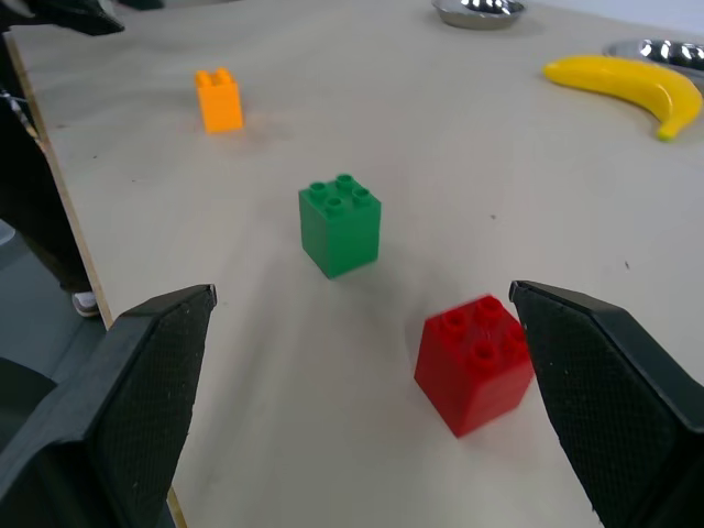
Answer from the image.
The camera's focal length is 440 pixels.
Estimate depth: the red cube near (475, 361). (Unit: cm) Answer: It's about 14.2 centimetres away.
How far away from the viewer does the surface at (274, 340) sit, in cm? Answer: 19.7 centimetres or so.
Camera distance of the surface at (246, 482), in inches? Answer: 5.9 inches.
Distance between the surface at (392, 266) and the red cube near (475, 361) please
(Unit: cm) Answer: 10.0 centimetres
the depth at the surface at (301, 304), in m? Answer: I'd estimate 0.215 metres.
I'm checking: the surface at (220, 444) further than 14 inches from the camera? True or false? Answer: False.
